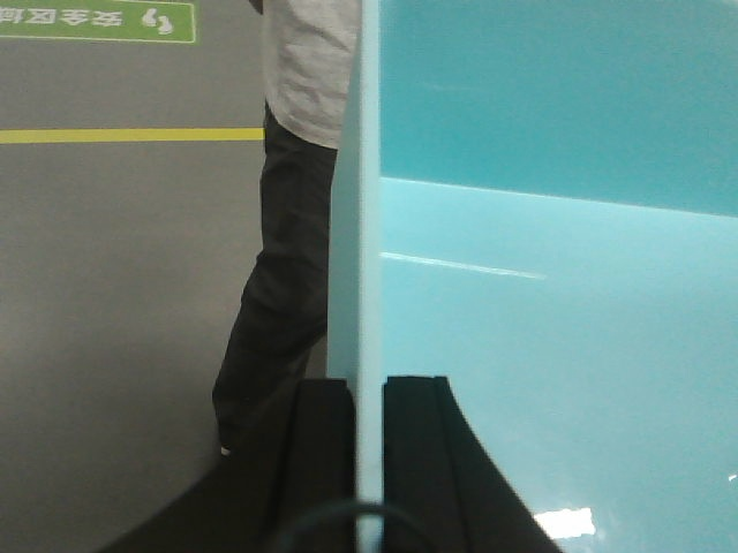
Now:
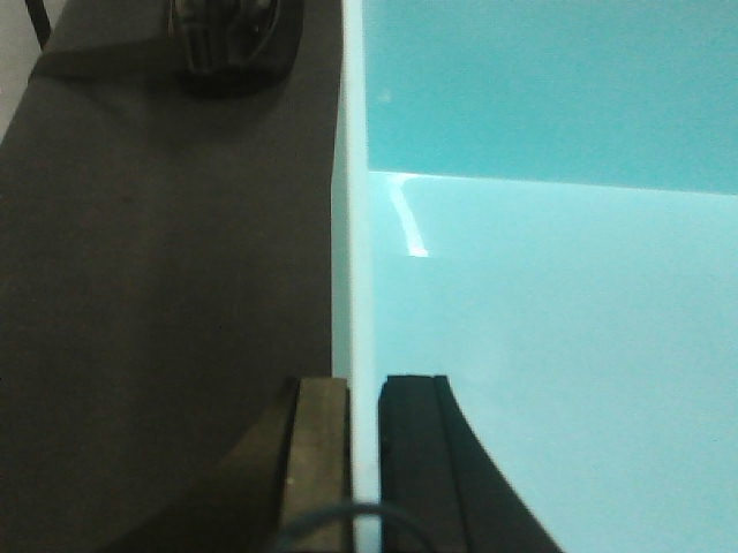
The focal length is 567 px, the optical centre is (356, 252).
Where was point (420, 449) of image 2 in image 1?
on the gripper
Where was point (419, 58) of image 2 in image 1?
[419, 127]
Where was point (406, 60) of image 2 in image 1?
[408, 129]
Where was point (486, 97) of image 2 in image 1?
[477, 160]
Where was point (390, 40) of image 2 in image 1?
[395, 113]
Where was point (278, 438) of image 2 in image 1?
on the gripper
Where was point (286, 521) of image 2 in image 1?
on the gripper
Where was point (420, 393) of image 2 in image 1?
on the gripper
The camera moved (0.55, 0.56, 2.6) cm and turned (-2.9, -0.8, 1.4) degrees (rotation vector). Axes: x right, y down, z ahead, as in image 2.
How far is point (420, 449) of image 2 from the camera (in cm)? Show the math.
In image 1: it moves with the camera, so can't triangulate
Depth ≈ 8.1 cm
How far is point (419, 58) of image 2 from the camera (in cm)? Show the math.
In image 1: (419, 127)
Lens distortion: small
With the camera's turn undone = (419, 127) rotated by (2.9, 0.8, -1.4) degrees = (424, 95)
Parallax in y = 95 - 58 = 37 px
Pixels from centre = 95 - 252 = -157 px
Depth = (focal length · move down - pixels from centre · move ahead) / parallax = (567 · 0.56 - (-157) · 2.6) / 37 = (317.52 - (-408.2)) / 37 = 725.72 / 37 = 19.6 cm
